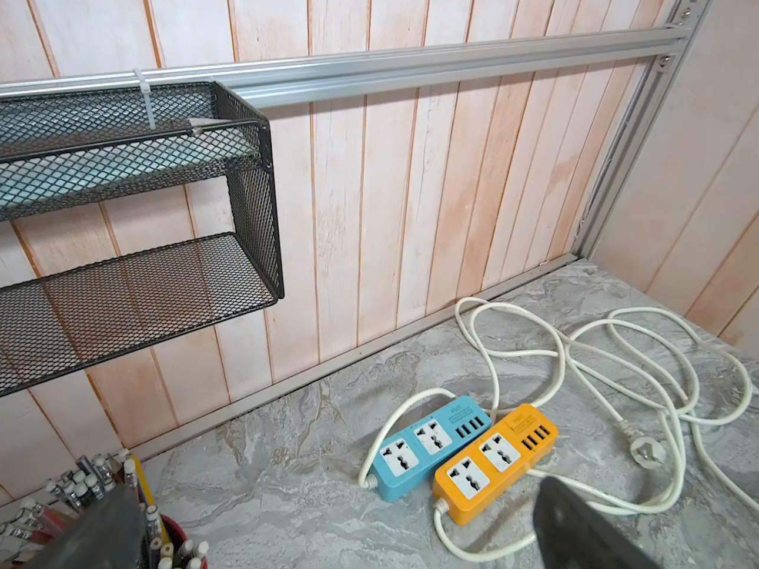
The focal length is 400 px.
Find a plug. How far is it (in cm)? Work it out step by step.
Pixel: (495, 460)
Opposite edges: (440, 507), (544, 417)
Apparent span = √((544 - 440)² + (507 - 417)²) = 138 px
True span ≈ 16.2 cm
Depth = focal length × true span / apparent span = 400 × 16.2 / 138 = 47.0 cm
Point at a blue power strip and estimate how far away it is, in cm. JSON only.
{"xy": [413, 452], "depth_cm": 45.1}
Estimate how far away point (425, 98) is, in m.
0.48
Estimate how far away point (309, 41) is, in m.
0.38
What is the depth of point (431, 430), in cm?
47.2
